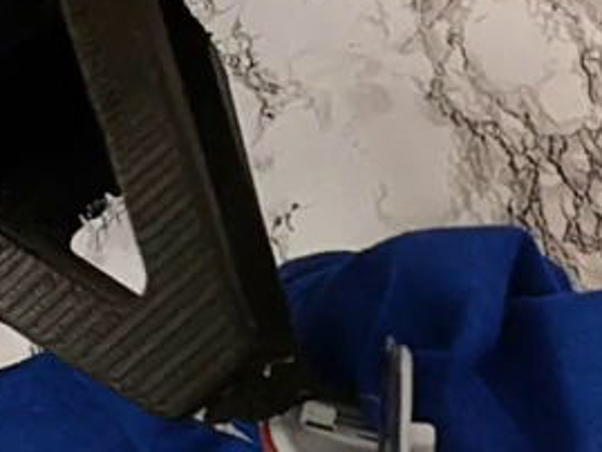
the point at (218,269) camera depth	0.094 metres
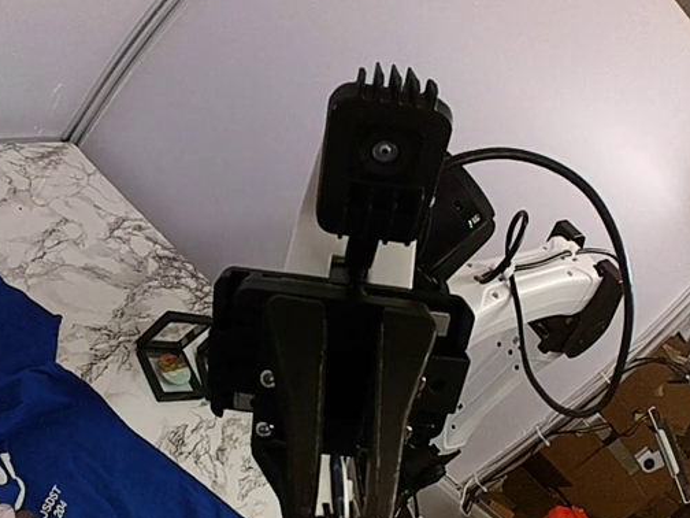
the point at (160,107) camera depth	0.742 metres
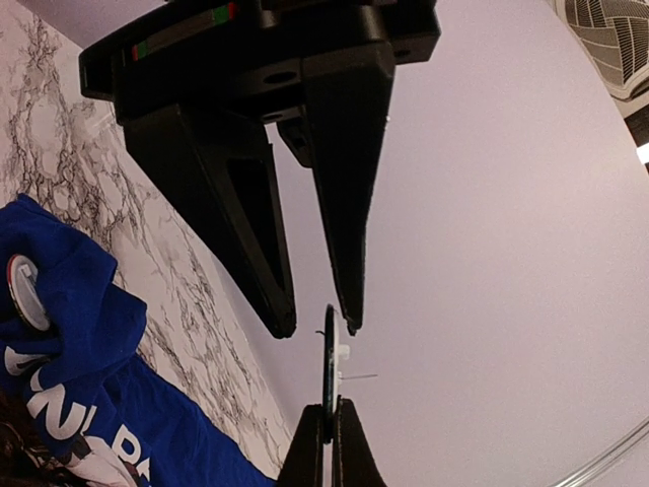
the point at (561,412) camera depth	0.543 metres
